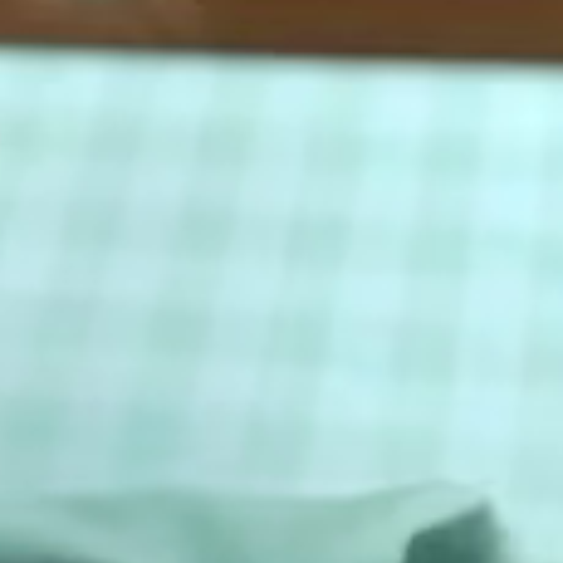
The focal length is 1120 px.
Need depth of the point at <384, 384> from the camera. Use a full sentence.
In this image, the depth of the point at <384, 384> is roughly 27.1 in.

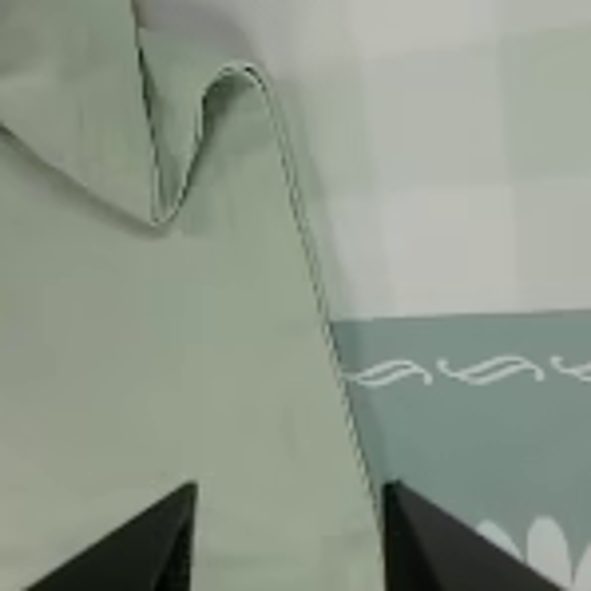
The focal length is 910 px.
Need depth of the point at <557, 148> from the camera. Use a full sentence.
In this image, the depth of the point at <557, 148> is roughly 10.7 in.

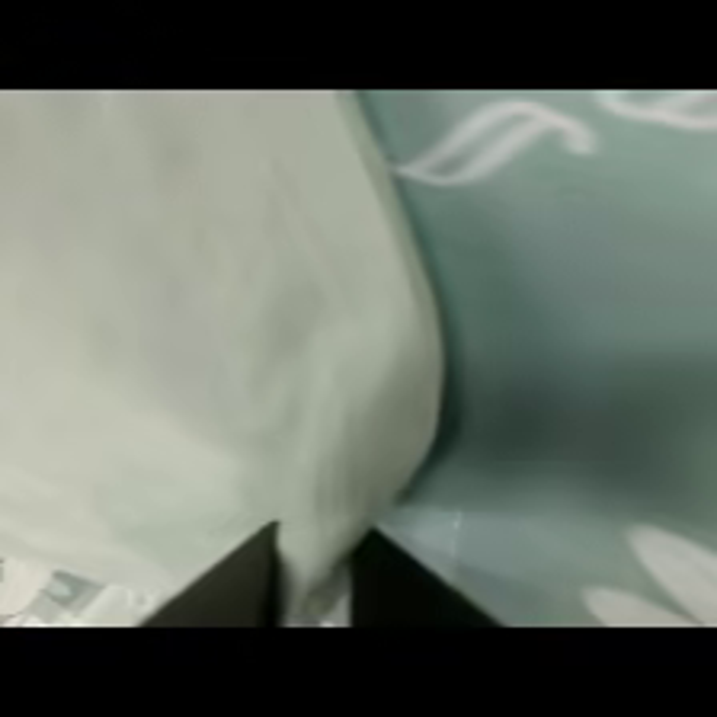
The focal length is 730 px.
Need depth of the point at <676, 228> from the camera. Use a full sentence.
In this image, the depth of the point at <676, 228> is roughly 4.4 in.

